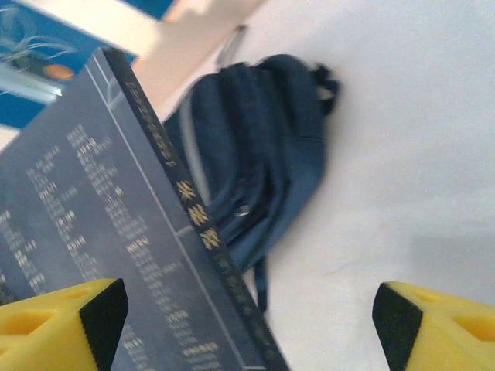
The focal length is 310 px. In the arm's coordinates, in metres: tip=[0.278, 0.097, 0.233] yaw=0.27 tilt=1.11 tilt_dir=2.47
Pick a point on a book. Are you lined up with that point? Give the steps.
Book: at (100, 232)
Where the gripper would land if lowered vertically: (476, 293)
Error right in the image ≈ -0.048 m
Error up in the image ≈ 0.022 m
Image right, in the arm's axes = (cos(yaw), sin(yaw)) = (cos(0.27), sin(0.27)) = (0.964, 0.267)
Image up, in the arm's axes = (-sin(yaw), cos(yaw)) = (-0.267, 0.964)
Move = error right × image right + error up × image up = -0.048 × (0.964, 0.267) + 0.022 × (-0.267, 0.964) = (-0.052, 0.008) m
New position = tip + move = (0.278, 0.097) + (-0.052, 0.008) = (0.226, 0.105) m
Distance to move = √((-0.052)² + 0.008²) = 0.053 m
Lined up (within 0.02 m)? 0.053 ≥ 0.02, so no
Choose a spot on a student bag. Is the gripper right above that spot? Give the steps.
Student bag: at (255, 154)
Where the gripper would land if lowered vertically: (476, 293)
Error right in the image ≈ -0.164 m
Error up in the image ≈ 0.151 m
Image right, in the arm's axes = (cos(yaw), sin(yaw)) = (cos(0.27), sin(0.27)) = (0.964, 0.267)
Image up, in the arm's axes = (-sin(yaw), cos(yaw)) = (-0.267, 0.964)
Move = error right × image right + error up × image up = -0.164 × (0.964, 0.267) + 0.151 × (-0.267, 0.964) = (-0.198, 0.102) m
New position = tip + move = (0.278, 0.097) + (-0.198, 0.102) = (0.080, 0.199) m
Distance to move = √((-0.198)² + 0.102²) = 0.223 m
Lined up (within 0.02 m)? 0.223 ≥ 0.02, so no
